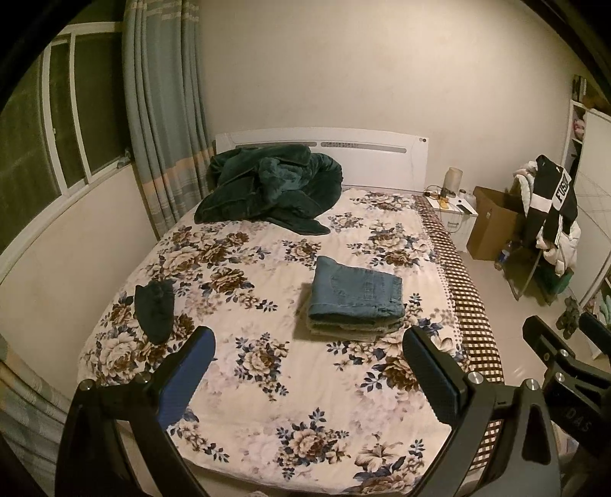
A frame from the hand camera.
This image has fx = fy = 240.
(1) What distance is the point at 304,111 from the camera at? No need to be exact. Reply in plain English.
Solution: Somewhere near 1.6 m.
(2) The point at 146,249 to the point at 304,111, how far? No need to be exact. Reply in plain English.
Solution: The distance is about 1.6 m.
(3) I'd like to know how much farther the point at 445,205 is than the point at 146,249 from where the camera is. No need to be exact. Reply in plain English.
Solution: Close to 0.3 m.
(4) Does the point at 307,226 fall at a range of less than 0.59 m from the camera?
Solution: No.
(5) How far is the point at 223,302 from where the picture was taken? No need to be exact. Reply in plain English.
Solution: Its depth is about 0.9 m.
(6) i need the depth for the point at 285,247
No need to be exact. Reply in plain English.
Solution: Roughly 1.2 m from the viewpoint.
(7) Report the depth value at the point at 224,324. No need to be exact. Reply in plain English.
Solution: I'd say 0.8 m.
